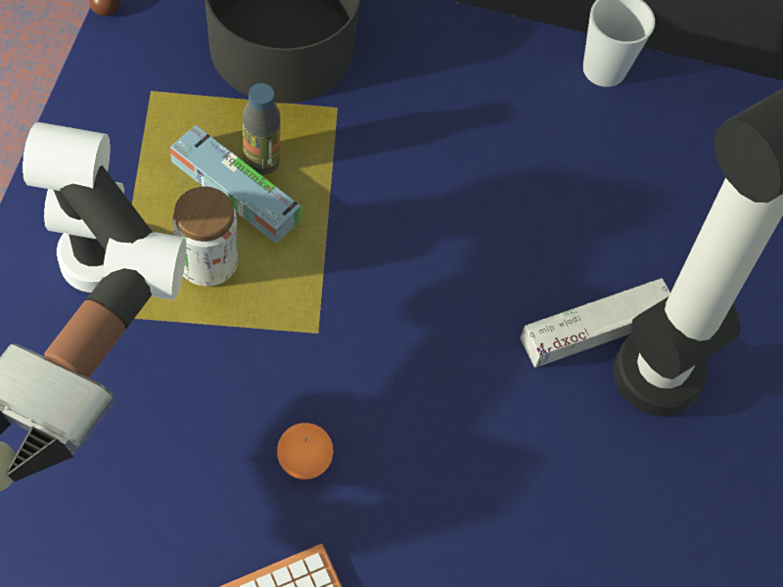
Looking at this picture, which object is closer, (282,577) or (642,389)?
(282,577)

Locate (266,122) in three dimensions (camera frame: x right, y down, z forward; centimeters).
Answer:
(-15.1, -20.7, 163.4)

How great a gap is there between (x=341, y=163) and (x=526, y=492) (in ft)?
1.617

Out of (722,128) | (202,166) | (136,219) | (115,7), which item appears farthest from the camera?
(115,7)

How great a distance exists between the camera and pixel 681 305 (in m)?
1.443

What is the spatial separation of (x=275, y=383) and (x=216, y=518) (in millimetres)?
177

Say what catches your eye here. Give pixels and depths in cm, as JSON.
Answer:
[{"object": "box", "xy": [237, 183], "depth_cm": 167.7}]

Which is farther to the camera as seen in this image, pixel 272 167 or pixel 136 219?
pixel 272 167

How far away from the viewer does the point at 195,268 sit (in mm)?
1603

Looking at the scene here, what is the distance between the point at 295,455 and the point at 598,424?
1.208ft

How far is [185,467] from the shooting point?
5.030ft

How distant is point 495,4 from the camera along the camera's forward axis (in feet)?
6.848

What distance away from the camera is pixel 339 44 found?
172.5 centimetres

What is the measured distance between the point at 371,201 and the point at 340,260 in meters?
0.097

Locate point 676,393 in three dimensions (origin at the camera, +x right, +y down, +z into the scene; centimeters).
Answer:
(33.5, 11.8, 158.8)

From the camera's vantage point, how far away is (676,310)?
1457 millimetres

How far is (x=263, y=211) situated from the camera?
166.0 centimetres

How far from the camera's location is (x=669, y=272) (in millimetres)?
1708
